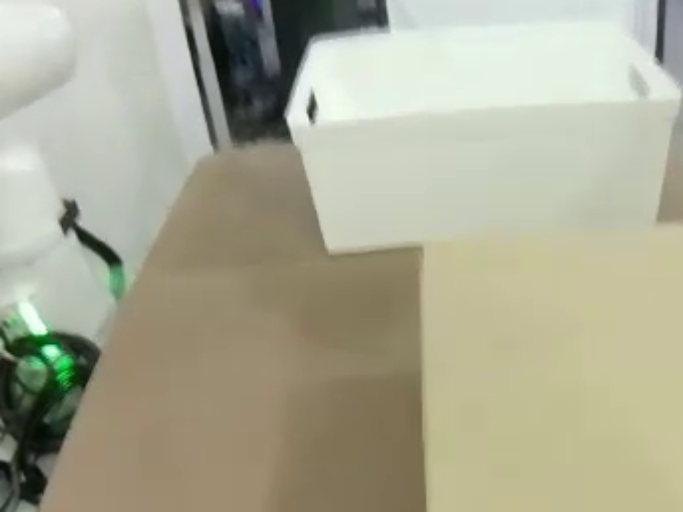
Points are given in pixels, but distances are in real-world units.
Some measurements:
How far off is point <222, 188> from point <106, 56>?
~1.120 m
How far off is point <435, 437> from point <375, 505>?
~0.139 m
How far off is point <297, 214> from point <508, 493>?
~0.521 m
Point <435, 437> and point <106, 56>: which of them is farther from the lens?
point <106, 56>
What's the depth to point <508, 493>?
~0.298 m
